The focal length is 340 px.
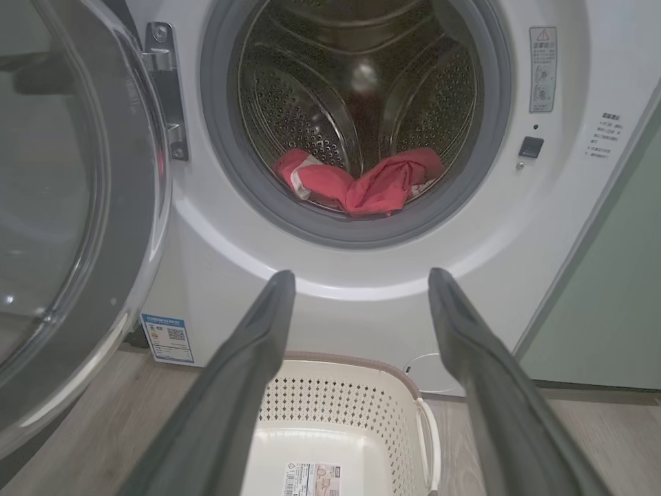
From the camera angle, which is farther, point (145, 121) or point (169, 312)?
point (169, 312)

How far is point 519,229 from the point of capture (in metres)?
0.41

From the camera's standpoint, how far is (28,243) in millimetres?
286

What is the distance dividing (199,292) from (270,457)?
288mm

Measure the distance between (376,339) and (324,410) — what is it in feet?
0.51

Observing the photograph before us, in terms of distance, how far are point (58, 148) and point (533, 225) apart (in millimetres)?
489

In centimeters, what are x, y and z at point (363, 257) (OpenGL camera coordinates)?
(5.0, -1.3, -48.9)

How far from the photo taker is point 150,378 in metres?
0.66

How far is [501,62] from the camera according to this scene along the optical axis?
1.106 ft

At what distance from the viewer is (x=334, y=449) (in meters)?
0.55

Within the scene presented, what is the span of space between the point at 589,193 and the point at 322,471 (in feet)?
1.82

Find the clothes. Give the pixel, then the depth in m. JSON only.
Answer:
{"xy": [361, 182], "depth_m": 0.525}

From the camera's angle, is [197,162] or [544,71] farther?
[197,162]

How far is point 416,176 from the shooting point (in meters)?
0.51

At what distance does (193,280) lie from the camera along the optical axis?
20.78 inches

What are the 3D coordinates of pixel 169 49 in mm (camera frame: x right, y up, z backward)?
(-167, 207, -376)

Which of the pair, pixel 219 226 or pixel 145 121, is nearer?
pixel 145 121

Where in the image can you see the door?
(34, 206)

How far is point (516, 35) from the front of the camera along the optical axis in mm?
325
